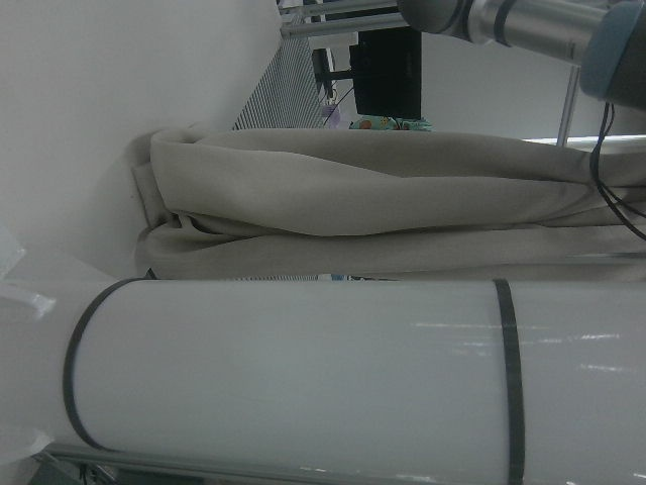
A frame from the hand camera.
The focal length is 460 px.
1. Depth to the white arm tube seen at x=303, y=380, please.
The white arm tube seen at x=303, y=380 sits about 26.4 centimeters away.
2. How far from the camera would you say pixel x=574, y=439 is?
About 23.2 centimeters from the camera.
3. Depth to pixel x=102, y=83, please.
Pixel x=102, y=83 sits about 61.1 centimeters away.
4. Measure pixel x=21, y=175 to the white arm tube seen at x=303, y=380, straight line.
approx 40.5 centimeters
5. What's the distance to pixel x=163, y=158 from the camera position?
Looks like 63.7 centimeters.
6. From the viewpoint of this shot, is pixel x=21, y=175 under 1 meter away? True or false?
true
